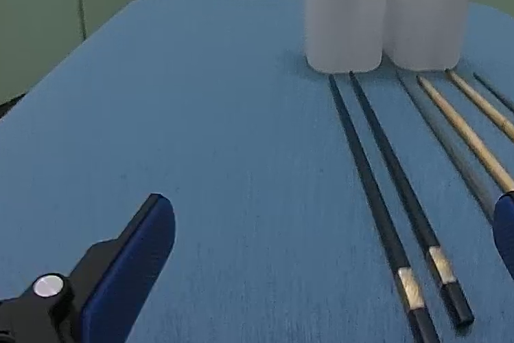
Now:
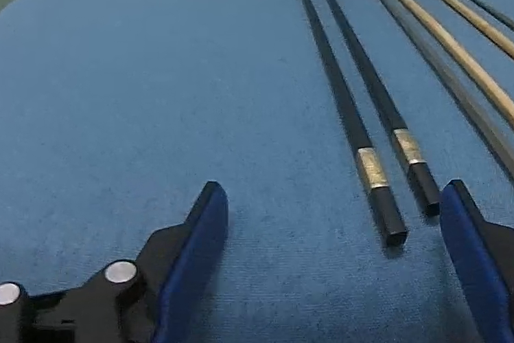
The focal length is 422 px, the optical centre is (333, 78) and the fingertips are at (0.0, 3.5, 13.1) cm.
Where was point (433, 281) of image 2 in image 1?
out of view
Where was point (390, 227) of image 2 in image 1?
out of view
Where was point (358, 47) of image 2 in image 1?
[390, 153]
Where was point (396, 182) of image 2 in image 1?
[431, 298]
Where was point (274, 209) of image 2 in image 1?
[325, 326]
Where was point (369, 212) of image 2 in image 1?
[409, 329]
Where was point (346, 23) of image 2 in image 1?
[376, 123]
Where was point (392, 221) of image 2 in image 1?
[429, 338]
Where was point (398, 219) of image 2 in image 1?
[434, 336]
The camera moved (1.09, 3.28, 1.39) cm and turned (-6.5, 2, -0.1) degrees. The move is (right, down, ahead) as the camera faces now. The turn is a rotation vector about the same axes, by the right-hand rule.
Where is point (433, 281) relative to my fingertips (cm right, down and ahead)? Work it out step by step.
Match in image 1: out of view, so can't triangulate
Depth ≈ 11.1 cm
Right of the camera ≈ 2.9 cm
Down from the camera ≈ 6.0 cm
From the fingertips = (right, down, depth) - fingertips = (2.9, 6.0, 11.1) - (0.0, 3.5, 13.1) = (2.9, 2.5, -2.0) cm
Is that point where the fingertips would close? no
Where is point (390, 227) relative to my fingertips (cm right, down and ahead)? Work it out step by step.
Match in image 1: out of view, so can't triangulate
Depth ≈ 12.1 cm
Right of the camera ≈ 1.7 cm
Down from the camera ≈ 4.5 cm
From the fingertips = (right, down, depth) - fingertips = (1.7, 4.5, 12.1) - (0.0, 3.5, 13.1) = (1.7, 1.0, -1.0) cm
Is that point where the fingertips would close? yes
